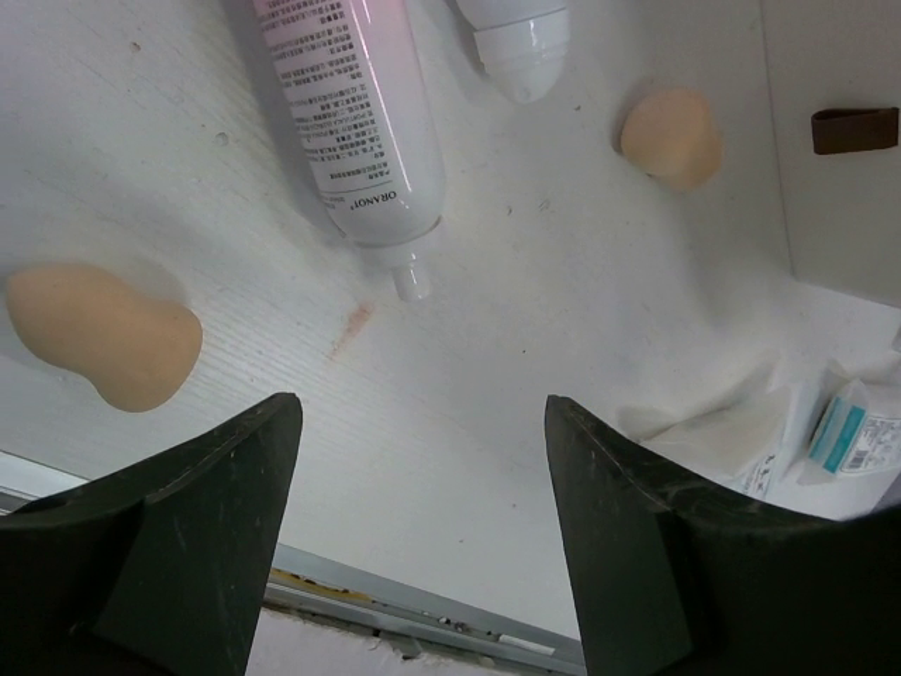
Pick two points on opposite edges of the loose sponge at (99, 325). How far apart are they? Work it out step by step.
Real size: about 3.2 cm
Edge pixels: (79, 374), (119, 278)
Size in pixels = sqrt((119 - 79)^2 + (374 - 278)^2) = 104 px
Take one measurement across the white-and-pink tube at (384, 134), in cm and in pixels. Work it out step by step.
Real size: about 4.3 cm
Edge pixels: (307, 159), (432, 119)
Size in pixels = sqrt((432 - 307)^2 + (159 - 119)^2) = 131 px
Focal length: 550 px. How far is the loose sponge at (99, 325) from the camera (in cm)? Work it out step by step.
Depth = focal length * real size / size in pixels = 550 * 3.2 / 104 = 16.9 cm
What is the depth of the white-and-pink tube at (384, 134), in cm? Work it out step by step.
Depth = focal length * real size / size in pixels = 550 * 4.3 / 131 = 18.1 cm
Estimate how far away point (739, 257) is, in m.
0.346
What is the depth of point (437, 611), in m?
0.335
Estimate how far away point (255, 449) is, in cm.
11.6
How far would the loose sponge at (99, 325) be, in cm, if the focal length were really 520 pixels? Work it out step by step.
Depth = focal length * real size / size in pixels = 520 * 3.2 / 104 = 16.0 cm
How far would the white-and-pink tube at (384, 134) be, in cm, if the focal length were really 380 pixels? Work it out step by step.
Depth = focal length * real size / size in pixels = 380 * 4.3 / 131 = 12.5 cm
